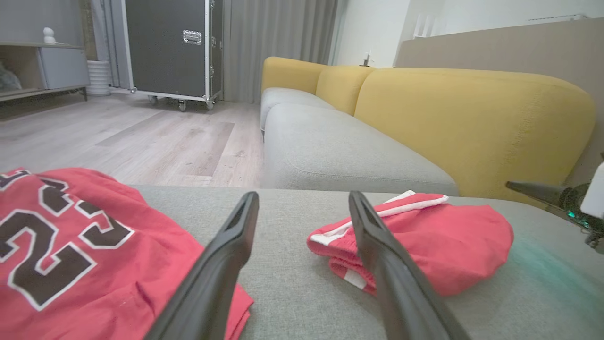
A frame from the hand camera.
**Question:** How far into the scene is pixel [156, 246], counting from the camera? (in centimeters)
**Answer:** 20.5cm.

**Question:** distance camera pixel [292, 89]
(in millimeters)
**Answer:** 2491mm.

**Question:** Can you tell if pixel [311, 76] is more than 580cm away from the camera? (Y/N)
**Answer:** N.

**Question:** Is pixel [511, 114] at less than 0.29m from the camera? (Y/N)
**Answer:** N.

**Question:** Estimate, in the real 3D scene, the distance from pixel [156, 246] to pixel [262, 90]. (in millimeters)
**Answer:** 2761mm.

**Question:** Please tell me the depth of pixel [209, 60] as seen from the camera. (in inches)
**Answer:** 85.3in.

